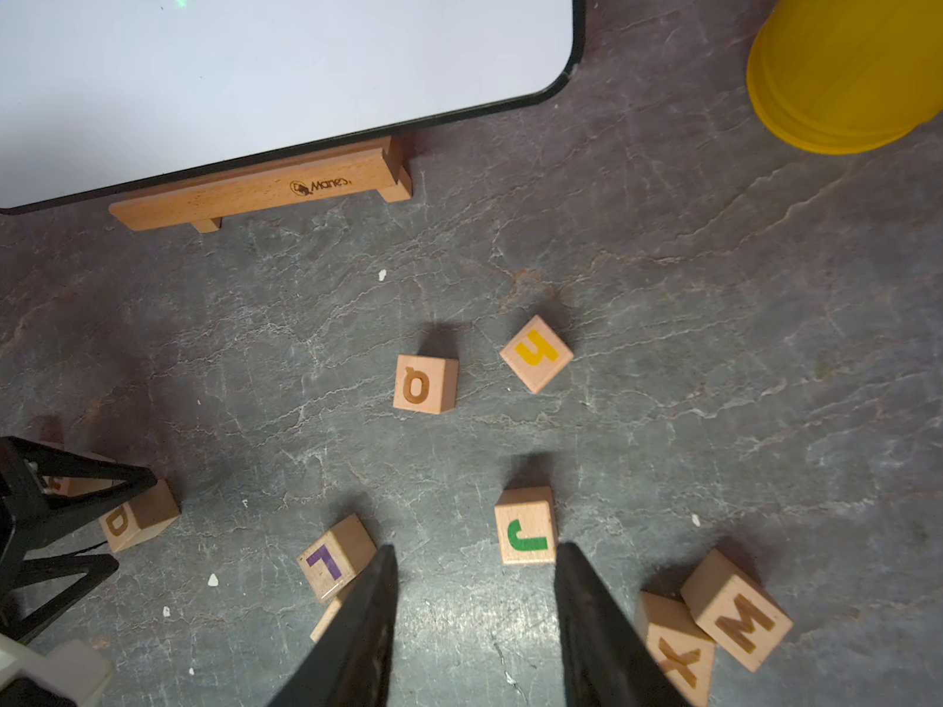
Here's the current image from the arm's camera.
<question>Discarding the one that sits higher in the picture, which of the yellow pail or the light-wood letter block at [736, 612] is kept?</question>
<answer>The light-wood letter block.</answer>
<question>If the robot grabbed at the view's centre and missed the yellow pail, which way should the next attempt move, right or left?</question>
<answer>Right.</answer>
